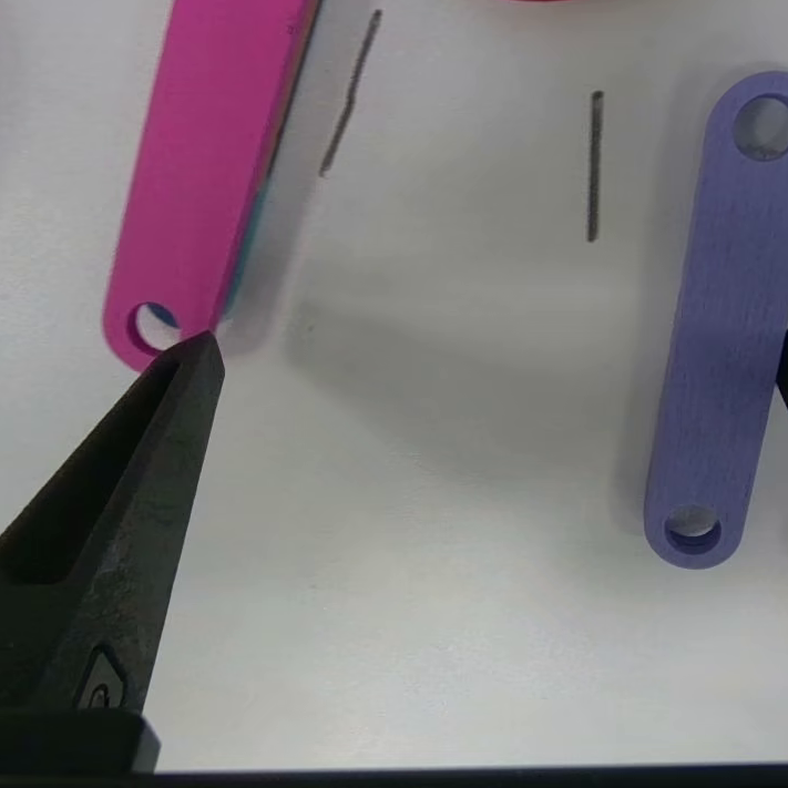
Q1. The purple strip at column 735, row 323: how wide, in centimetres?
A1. 1.9 centimetres wide.

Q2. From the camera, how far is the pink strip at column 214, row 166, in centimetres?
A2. Roughly 11.9 centimetres.

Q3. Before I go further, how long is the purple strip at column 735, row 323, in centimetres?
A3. Somewhere around 9.0 centimetres.

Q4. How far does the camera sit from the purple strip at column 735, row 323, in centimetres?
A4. Close to 12.4 centimetres.

